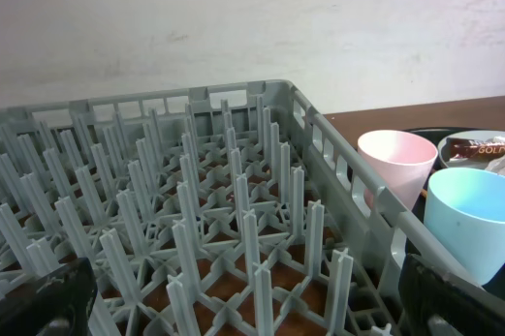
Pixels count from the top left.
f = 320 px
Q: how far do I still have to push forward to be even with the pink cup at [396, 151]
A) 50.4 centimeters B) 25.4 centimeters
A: B) 25.4 centimeters
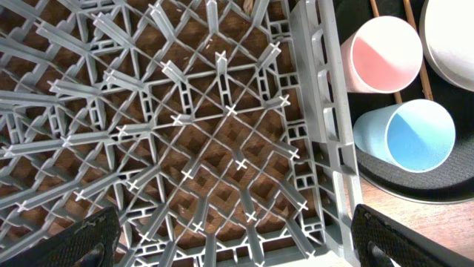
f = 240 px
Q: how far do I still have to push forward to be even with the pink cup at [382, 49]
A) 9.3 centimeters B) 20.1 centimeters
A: B) 20.1 centimeters
